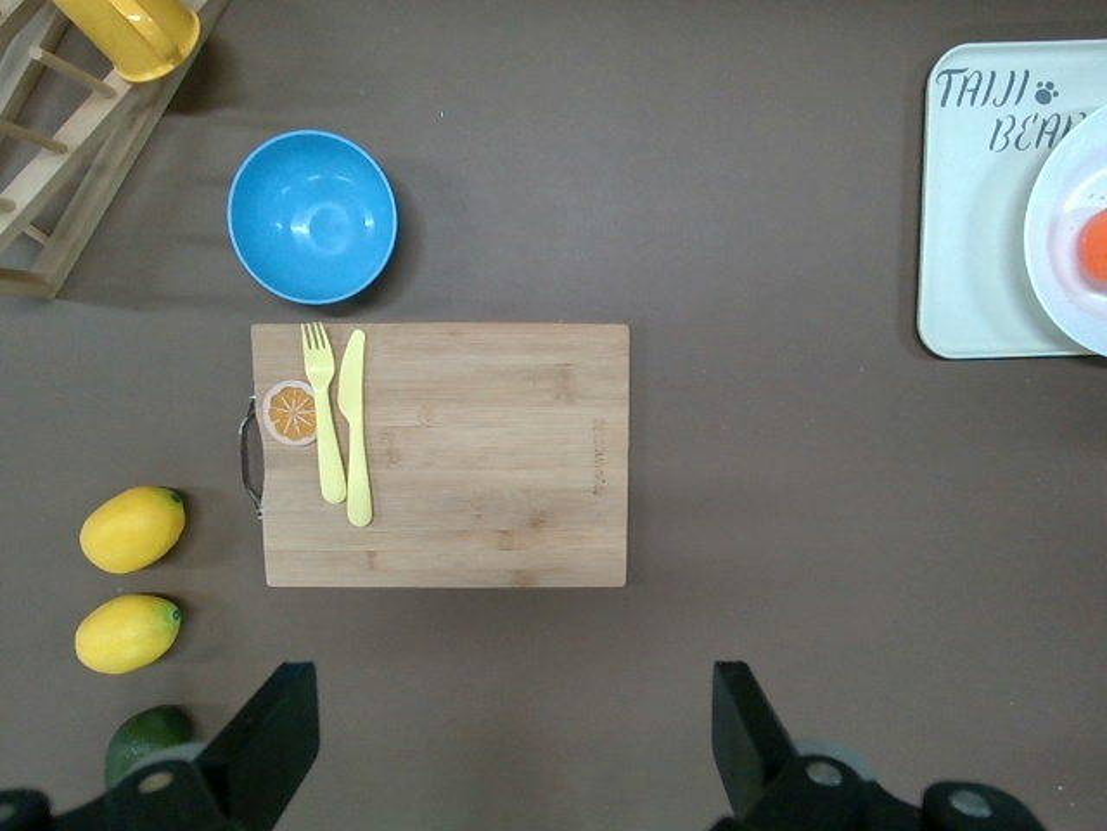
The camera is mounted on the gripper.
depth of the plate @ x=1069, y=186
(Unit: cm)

58 cm.

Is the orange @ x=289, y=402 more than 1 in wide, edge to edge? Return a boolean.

True

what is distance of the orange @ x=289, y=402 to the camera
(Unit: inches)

23 in.

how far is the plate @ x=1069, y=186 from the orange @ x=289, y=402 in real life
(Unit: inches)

28 in.

